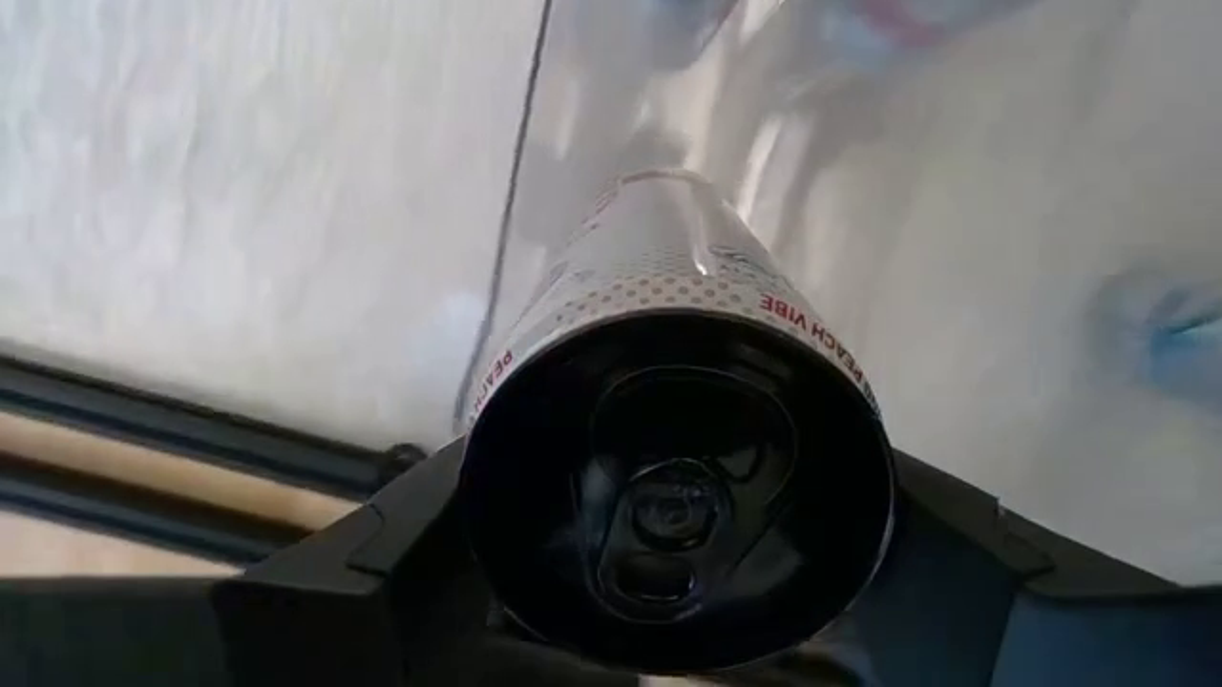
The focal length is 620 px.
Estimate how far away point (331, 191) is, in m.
0.288
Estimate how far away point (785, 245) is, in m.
0.293
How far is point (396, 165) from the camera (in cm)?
28.5
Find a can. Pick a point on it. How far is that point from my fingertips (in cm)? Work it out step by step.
Where the fingertips would meet: at (673, 456), depth ≈ 11.0 cm
Can: at (676, 483), depth ≈ 8.1 cm
Forward = object depth − fingertip depth = 8.1 − 11.0 = -2.9 cm
Right of the fingertips ≈ -0.2 cm
Down from the fingertips ≈ -0.1 cm
Total distance = √(forward² + right² + down²) = √((-2.9)² + (-0.2)² + (-0.1)²) = 2.9 cm
